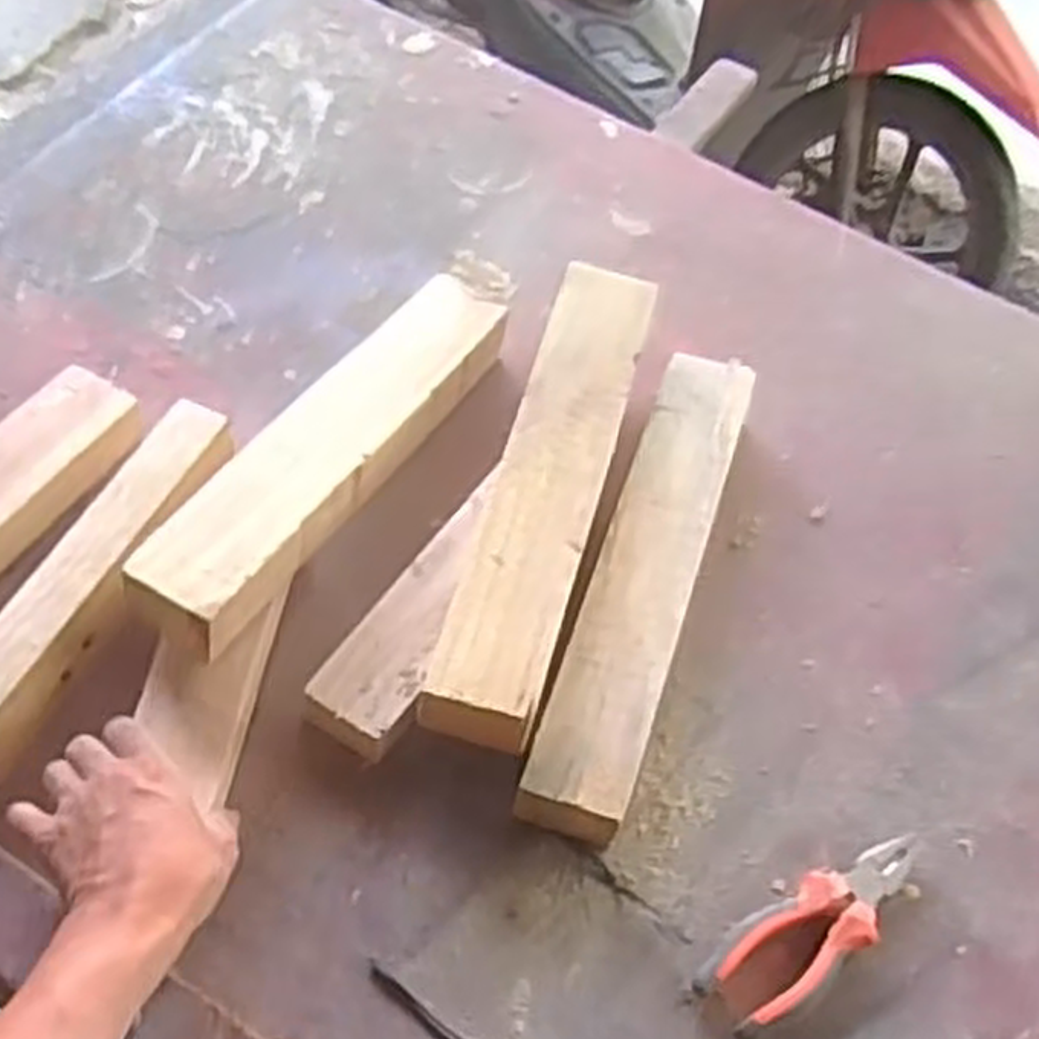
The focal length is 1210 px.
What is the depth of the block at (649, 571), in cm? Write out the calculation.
Endpoints: (718, 362), (560, 834)
Physical size ≈ 32.5 cm
Apparent size = √((718 - 560)² + (834 - 362)²) = 498 px
Depth = focal length · physical size / apparent size = 1210 · 32.5 / 498 = 79.0 cm
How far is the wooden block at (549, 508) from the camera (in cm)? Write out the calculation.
Endpoints: (605, 270), (466, 740)
Physical size ≈ 31.2 cm
Apparent size = √((605 - 466)² + (740 - 270)²) = 490 px
Depth = focal length · physical size / apparent size = 1210 · 31.2 / 490 = 77.0 cm
